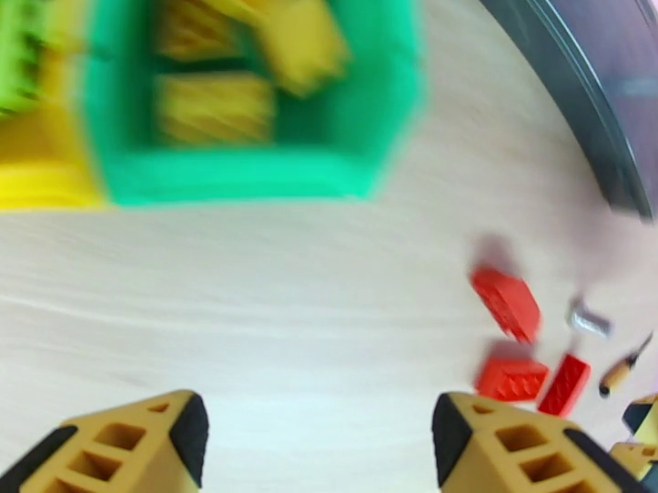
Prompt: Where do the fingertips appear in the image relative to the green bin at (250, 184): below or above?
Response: below

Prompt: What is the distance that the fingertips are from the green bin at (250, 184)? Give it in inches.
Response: ~3.9 in

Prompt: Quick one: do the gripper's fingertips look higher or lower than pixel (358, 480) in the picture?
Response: higher

